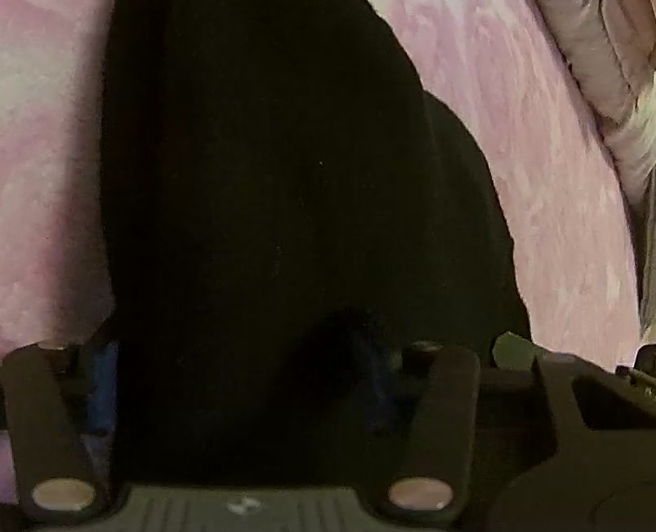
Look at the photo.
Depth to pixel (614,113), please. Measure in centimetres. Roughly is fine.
76 centimetres
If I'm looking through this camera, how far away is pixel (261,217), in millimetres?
149 millimetres
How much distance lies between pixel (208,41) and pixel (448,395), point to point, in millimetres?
110 millimetres
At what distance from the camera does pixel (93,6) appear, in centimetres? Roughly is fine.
15 centimetres
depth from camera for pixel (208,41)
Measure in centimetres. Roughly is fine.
15 centimetres
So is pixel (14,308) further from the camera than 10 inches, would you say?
No
